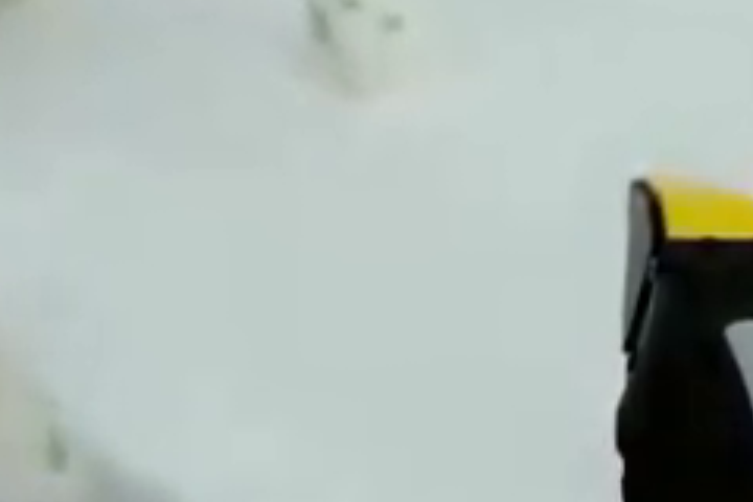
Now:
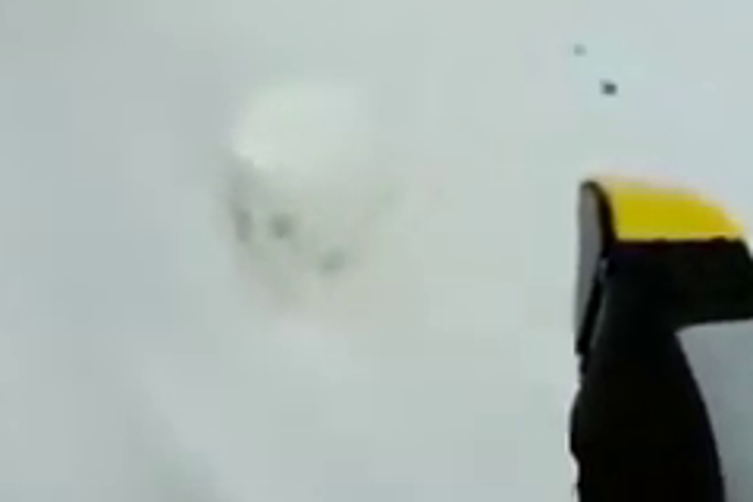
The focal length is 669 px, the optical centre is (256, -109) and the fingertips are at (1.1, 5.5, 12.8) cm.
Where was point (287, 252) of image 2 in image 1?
[359, 22]
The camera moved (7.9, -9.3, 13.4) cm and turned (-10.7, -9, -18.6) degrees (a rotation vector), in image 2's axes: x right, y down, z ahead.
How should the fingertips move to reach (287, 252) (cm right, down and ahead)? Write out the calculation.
In image 1: (359, 22)
Lens distortion: too large to triangulate
Depth by eye ≈ 20.8 cm
Right of the camera ≈ 1.1 cm
Down from the camera ≈ 12.6 cm
From the fingertips = (right, down, depth) - fingertips = (1.1, 12.6, 20.8) - (1.1, 5.5, 12.8) = (0.0, 7.1, 8.0) cm
If I closed now, would that point be between the fingertips? no
